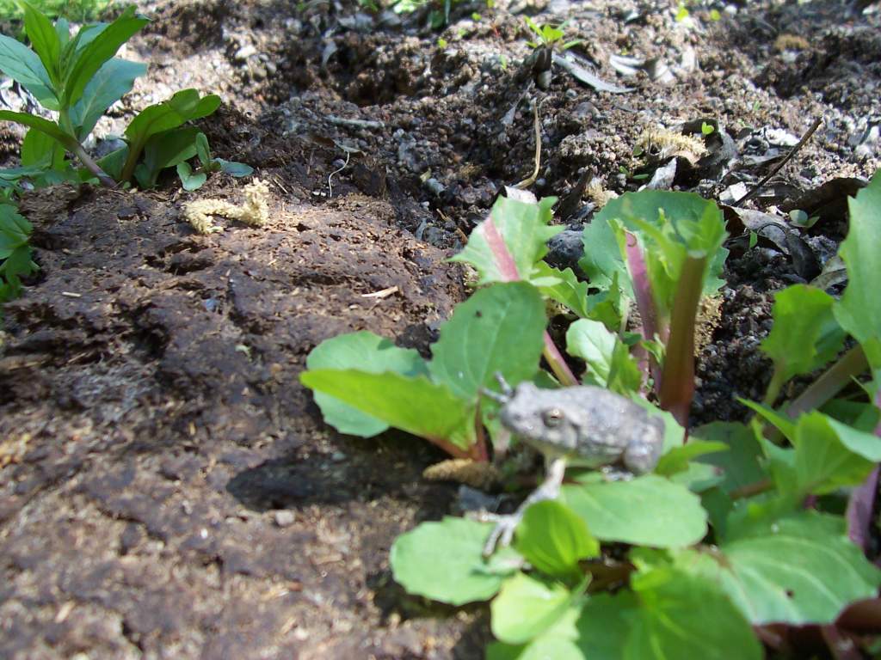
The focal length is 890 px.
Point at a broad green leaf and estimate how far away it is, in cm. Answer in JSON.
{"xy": [400, 402], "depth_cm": 20.8}
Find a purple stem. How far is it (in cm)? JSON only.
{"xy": [514, 277], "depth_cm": 25.0}
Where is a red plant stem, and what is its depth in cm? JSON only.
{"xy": [682, 340], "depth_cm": 24.1}
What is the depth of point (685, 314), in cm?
23.7
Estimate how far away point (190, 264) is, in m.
0.282
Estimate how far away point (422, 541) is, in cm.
19.9
